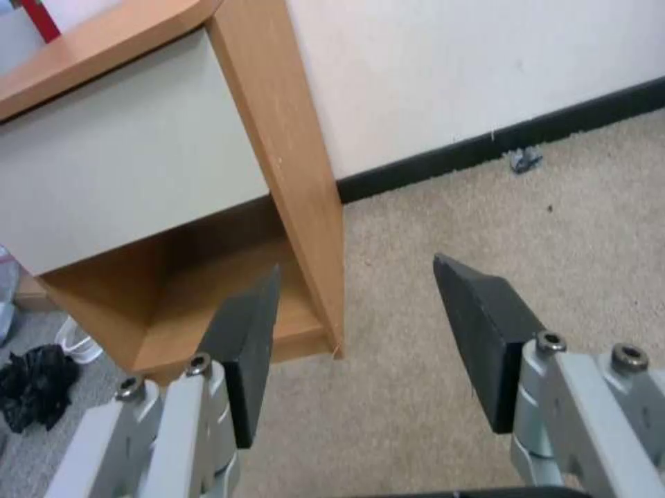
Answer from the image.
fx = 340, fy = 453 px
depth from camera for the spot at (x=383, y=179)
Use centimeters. Roughly 76.8 centimeters.
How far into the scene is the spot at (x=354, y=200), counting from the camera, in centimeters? The depth is 79.7 centimeters.
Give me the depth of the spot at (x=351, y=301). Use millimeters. The depth is 653 millimeters.
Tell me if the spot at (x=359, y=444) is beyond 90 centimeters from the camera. no
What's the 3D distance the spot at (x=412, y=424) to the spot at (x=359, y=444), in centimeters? The distance is about 8.3 centimeters.
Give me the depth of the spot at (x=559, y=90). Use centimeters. It's about 66.5 centimeters away.
